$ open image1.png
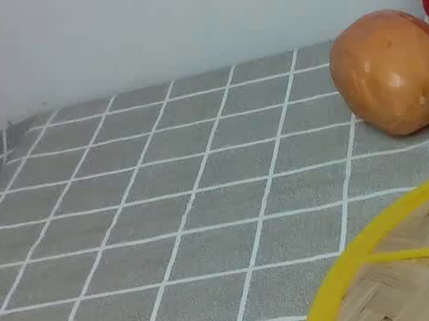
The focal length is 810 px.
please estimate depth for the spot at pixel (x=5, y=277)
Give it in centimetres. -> The depth is 46.9 cm.
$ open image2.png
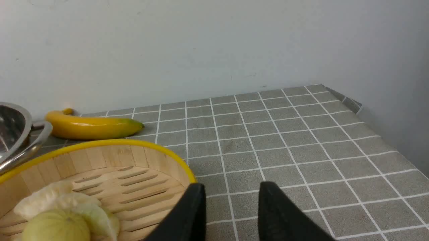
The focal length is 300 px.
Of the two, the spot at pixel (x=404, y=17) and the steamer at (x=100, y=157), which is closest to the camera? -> Looks like the steamer at (x=100, y=157).
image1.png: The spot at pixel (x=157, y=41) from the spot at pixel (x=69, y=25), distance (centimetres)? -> Looks like 6.2 cm.
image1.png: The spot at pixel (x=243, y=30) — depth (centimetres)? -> 58.1 cm from the camera.
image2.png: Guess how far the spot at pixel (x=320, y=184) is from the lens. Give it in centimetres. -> 36.5 cm.
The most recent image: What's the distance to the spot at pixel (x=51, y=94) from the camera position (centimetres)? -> About 54.7 cm.
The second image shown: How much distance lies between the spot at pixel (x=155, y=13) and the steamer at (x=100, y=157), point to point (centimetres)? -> I'd say 26.0 cm.
